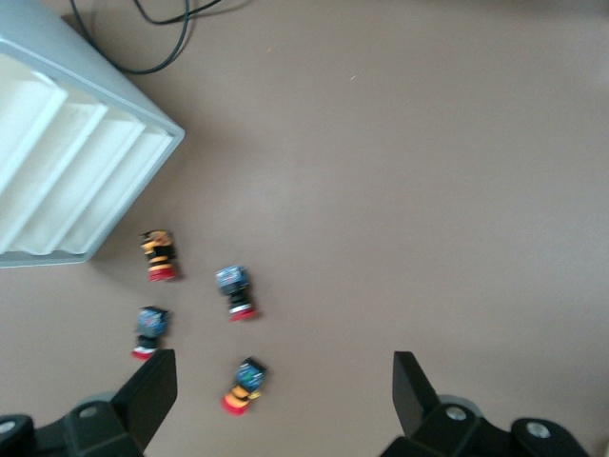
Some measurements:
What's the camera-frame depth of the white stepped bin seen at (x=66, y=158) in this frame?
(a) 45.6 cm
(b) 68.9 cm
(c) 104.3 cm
a
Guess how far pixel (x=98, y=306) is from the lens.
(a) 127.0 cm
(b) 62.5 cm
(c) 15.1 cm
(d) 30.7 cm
b
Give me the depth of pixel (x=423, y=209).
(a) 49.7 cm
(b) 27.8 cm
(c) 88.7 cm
a
